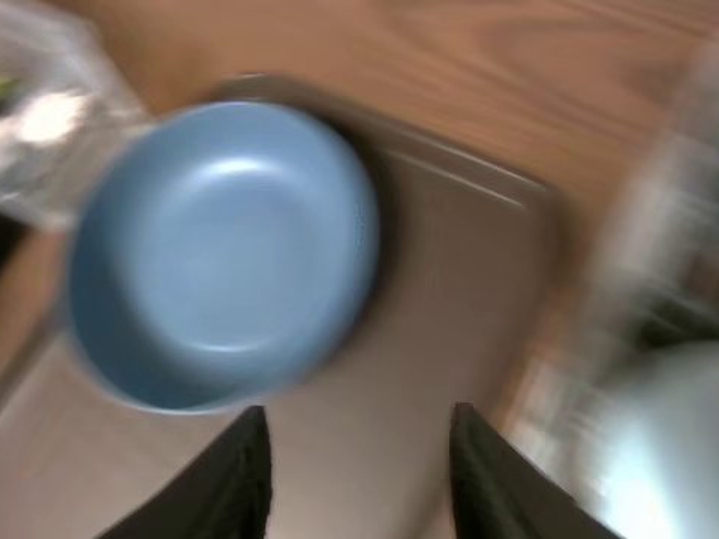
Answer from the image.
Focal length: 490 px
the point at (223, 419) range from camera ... 30.3 cm
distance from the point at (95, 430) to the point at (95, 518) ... 5.3 cm
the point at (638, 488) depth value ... 18.0 cm
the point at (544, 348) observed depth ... 27.6 cm
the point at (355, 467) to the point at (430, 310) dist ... 10.2 cm
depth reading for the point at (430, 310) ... 30.1 cm
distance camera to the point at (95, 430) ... 31.7 cm
